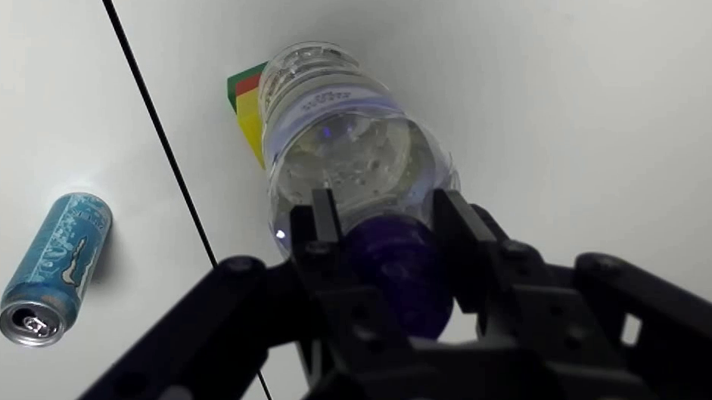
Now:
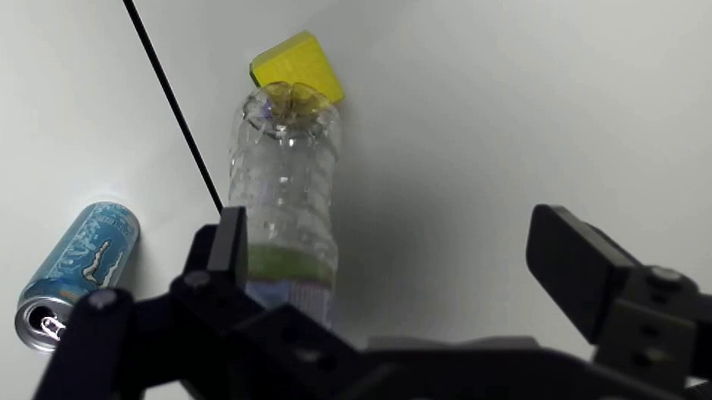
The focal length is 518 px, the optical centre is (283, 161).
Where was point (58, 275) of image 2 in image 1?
[39, 279]
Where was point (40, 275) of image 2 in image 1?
[21, 278]
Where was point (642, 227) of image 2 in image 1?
[563, 242]
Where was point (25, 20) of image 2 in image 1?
[5, 19]
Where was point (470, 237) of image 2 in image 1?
hidden
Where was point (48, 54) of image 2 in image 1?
[28, 54]
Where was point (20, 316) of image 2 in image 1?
[4, 315]
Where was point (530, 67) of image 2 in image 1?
[487, 101]
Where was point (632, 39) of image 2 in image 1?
[580, 84]
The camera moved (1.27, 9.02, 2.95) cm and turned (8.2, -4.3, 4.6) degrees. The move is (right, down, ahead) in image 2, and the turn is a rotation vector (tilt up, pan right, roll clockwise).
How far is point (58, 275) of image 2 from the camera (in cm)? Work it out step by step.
Match in image 1: (39, 279)
Lens distortion: small
Without the rotation = (39, 279) rotated by (-8.2, 4.3, -4.6) degrees = (88, 373)
Disparity in y = 373 - 275 = 98 px
Pixels from centre = 373 - 161 = 212 px
Depth = (focal length * move down - pixels from centre * move ahead) / disparity = (518 * 9.02 - 212 * 2.95) / 98 = (4672.36 - 625.4) / 98 = 4046.96 / 98 = 41.3 cm
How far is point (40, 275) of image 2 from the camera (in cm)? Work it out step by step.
Match in image 1: (21, 278)
Lens distortion: small
Without the rotation = (21, 278) rotated by (-8.2, 4.3, -4.6) degrees = (71, 373)
Disparity in y = 373 - 275 = 98 px
Pixels from centre = 373 - 161 = 212 px
Depth = (focal length * move down - pixels from centre * move ahead) / disparity = (518 * 9.02 - 212 * 2.95) / 98 = (4672.36 - 625.4) / 98 = 4046.96 / 98 = 41.3 cm
